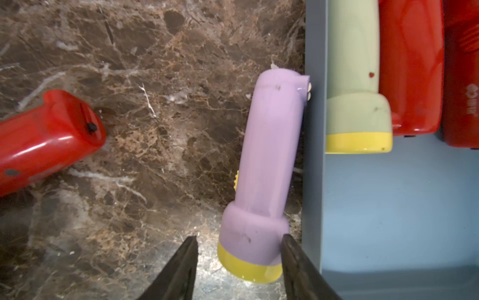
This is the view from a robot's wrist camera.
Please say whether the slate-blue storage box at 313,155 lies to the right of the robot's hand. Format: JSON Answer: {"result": true}
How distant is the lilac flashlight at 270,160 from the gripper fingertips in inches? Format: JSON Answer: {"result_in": 1.9}
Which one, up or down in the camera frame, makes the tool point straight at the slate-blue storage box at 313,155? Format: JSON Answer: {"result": "up"}
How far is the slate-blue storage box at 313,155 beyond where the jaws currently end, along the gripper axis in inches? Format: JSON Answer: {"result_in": 1.4}
